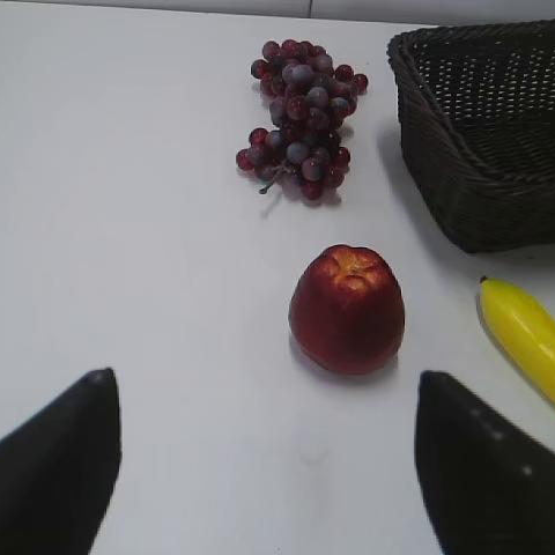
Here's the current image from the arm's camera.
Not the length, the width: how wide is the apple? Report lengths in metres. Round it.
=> 0.07 meters
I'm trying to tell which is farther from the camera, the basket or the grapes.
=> The basket
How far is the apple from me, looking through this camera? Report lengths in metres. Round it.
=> 0.33 meters
